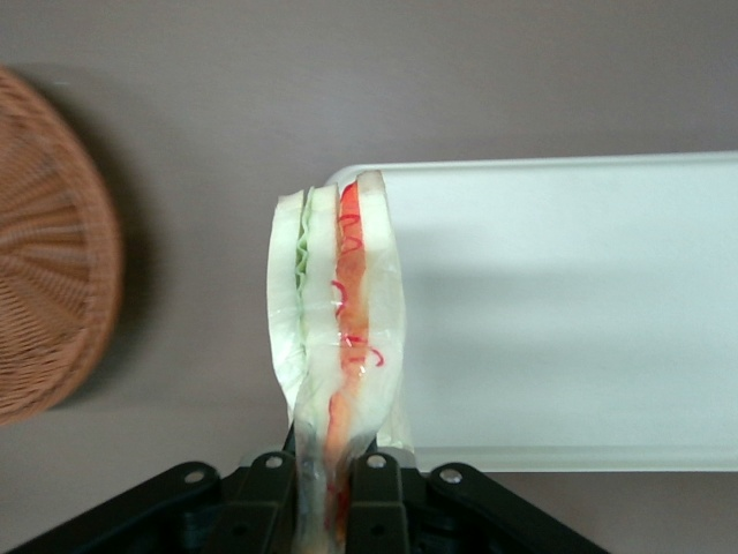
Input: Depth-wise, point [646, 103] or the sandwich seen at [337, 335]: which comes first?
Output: the sandwich seen at [337, 335]
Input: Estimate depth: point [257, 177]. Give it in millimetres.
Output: 361 mm
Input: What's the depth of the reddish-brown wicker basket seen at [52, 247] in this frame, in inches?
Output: 14 in
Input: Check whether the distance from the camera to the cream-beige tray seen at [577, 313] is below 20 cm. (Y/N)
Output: N
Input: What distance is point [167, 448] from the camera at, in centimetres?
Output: 42 cm
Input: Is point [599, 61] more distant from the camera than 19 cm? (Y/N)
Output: Y
